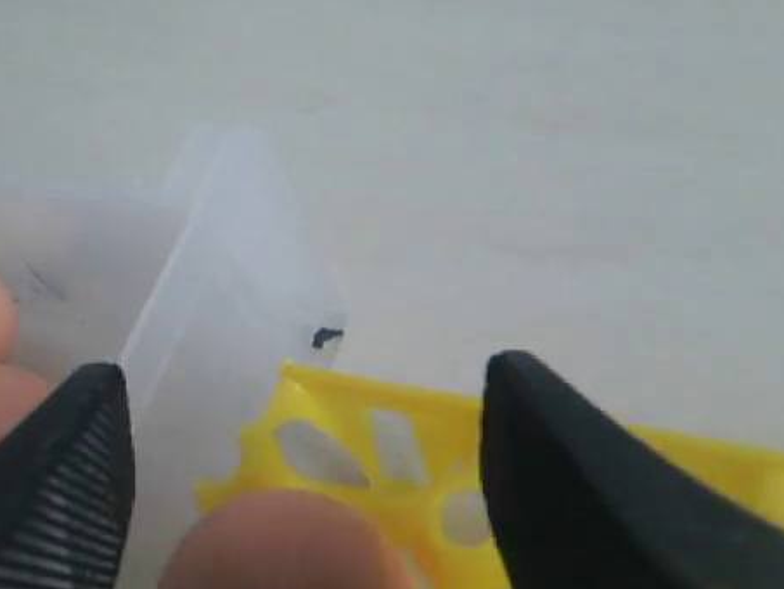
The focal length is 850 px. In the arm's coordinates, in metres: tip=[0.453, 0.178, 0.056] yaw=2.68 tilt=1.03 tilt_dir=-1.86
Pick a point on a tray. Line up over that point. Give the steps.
Tray: pixel (340, 435)
Where the gripper would land: (398, 569)
Offset right in the picture ≈ -0.009 m
Offset up in the picture ≈ 0.025 m
Picture right, in the arm's axes = (cos(yaw), sin(yaw)) = (cos(2.68), sin(2.68)) = (-0.895, 0.445)
Picture up, in the arm's axes = (-sin(yaw), cos(yaw)) = (-0.445, -0.895)
Move = offset right × picture right + offset up × picture up = -0.009 × (-0.895, 0.445) + 0.025 × (-0.445, -0.895) = (-0.003, -0.026) m
Target = tip + move = (0.453, 0.178) + (-0.003, -0.026) = (0.450, 0.152) m
Distance to move = √((-0.003)² + (-0.026)²) = 0.026 m
Lined up before the move (within 0.02 m)? 0.026 ≥ 0.02, so no
